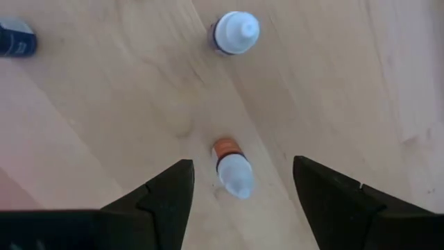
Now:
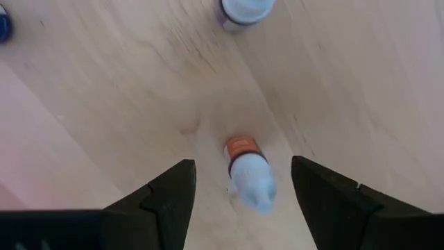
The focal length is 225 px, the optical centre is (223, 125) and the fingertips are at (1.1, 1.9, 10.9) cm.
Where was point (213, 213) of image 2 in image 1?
[200, 206]
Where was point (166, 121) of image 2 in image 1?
[163, 126]
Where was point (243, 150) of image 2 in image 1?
[229, 151]
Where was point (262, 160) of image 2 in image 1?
[243, 159]
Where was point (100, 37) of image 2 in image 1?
[110, 54]
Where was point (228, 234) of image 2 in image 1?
[213, 224]
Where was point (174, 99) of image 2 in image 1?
[171, 108]
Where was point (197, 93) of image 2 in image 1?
[190, 103]
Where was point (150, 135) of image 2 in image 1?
[149, 138]
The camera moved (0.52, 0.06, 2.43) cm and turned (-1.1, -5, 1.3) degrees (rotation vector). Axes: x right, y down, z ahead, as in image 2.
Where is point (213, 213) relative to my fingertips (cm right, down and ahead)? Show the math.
Same point in image 1: (200, 206)
Lens distortion: small
With the camera's turn undone = (200, 206) rotated by (1.1, 5, -1.3) degrees = (222, 201)
Disparity in y = 201 - 213 = -12 px
Pixels from centre = 201 - 125 = 76 px
Depth = (focal length * move down - pixels from centre * move ahead) / disparity = (225 * 0.06 - 76 * 2.43) / (-12) = (13.5 - 184.68) / (-12) = -171.18 / (-12) = 14.3 cm
Right of the camera = (x - centre x) * depth / focal length = (213 - 223) * 14.3 / 225 = -0.6 cm
Down from the camera = (y - centre y) * depth / focal length = (213 - 125) * 14.3 / 225 = 5.6 cm
Offset = (right, down, depth) - fingertips = (-0.6, 5.6, 14.3) - (1.1, 1.9, 10.9) = (-1.7, 3.7, 3.4) cm
Would closing now pinch that exact spot? no
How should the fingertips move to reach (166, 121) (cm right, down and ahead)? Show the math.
Same point in image 1: (163, 126)
Lens distortion: small
With the camera's turn undone = (163, 126) rotated by (1.1, 5, -1.3) degrees = (184, 123)
Disparity in x = 184 - 166 = 18 px
Pixels from centre = 184 - 223 = -39 px
Depth = (focal length * move right - pixels from centre * move ahead) / disparity = (225 * 0.52 - (-39) * 2.43) / 18 = (117 - (-94.77)) / 18 = 211.77 / 18 = 11.8 cm
Right of the camera = (x - centre x) * depth / focal length = (166 - 223) * 11.8 / 225 = -3.0 cm
Down from the camera = (y - centre y) * depth / focal length = (121 - 125) * 11.8 / 225 = -0.2 cm
Offset = (right, down, depth) - fingertips = (-3.0, -0.2, 11.8) - (1.1, 1.9, 10.9) = (-4.1, -2.1, 0.9) cm
Would closing now pinch that exact spot? no
